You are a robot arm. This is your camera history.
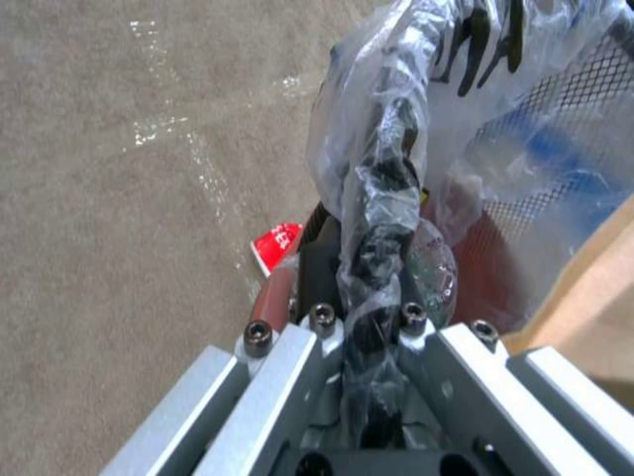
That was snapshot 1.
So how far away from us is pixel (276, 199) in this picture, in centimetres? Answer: 59.9
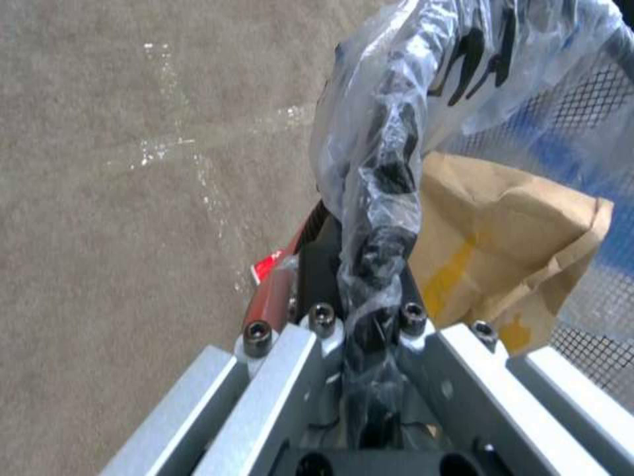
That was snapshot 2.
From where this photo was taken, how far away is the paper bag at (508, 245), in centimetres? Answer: 13.4
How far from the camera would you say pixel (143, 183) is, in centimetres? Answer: 53.6
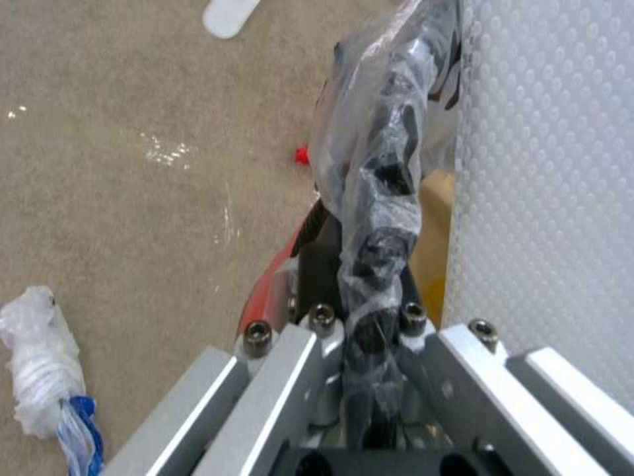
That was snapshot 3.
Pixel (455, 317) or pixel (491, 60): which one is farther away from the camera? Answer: pixel (455, 317)
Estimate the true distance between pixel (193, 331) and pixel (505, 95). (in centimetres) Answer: 47.2
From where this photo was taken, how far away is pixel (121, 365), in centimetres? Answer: 43.4
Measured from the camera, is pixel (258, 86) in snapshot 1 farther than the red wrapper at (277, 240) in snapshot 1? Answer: yes
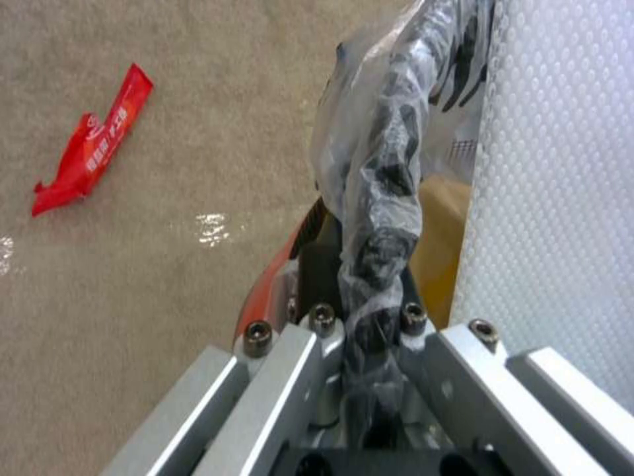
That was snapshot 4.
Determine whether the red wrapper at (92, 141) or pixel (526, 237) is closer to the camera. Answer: pixel (526, 237)
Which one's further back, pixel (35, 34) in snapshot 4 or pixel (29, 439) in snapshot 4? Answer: pixel (35, 34) in snapshot 4
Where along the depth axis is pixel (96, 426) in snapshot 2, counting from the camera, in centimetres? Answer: 40.6
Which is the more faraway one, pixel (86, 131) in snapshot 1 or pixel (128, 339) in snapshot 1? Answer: pixel (86, 131) in snapshot 1
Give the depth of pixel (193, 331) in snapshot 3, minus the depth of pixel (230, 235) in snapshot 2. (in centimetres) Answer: -9.1
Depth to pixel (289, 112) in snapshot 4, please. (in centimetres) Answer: 67.8
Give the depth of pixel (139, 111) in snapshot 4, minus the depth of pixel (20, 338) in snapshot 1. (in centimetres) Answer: 14.1
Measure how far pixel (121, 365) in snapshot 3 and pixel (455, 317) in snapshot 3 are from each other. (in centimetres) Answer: 45.6
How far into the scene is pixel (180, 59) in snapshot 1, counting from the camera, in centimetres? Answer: 62.2
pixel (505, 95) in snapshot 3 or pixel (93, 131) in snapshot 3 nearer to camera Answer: pixel (505, 95) in snapshot 3
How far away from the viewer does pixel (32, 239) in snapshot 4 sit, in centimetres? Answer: 41.8
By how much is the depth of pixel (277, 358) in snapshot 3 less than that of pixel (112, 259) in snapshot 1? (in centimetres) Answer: 38.2
